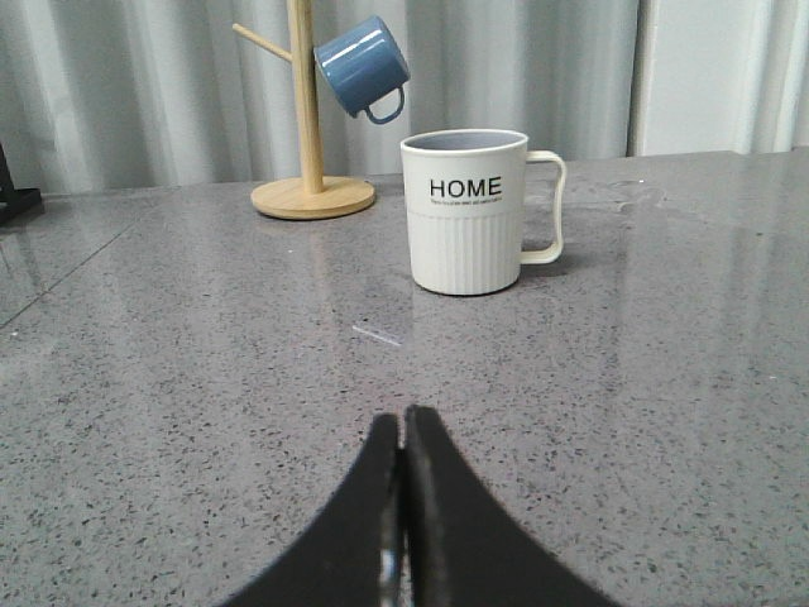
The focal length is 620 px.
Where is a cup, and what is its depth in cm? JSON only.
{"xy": [464, 214], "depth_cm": 38.7}
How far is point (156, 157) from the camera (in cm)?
77.6
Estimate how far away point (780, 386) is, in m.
0.300
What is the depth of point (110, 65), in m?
0.731
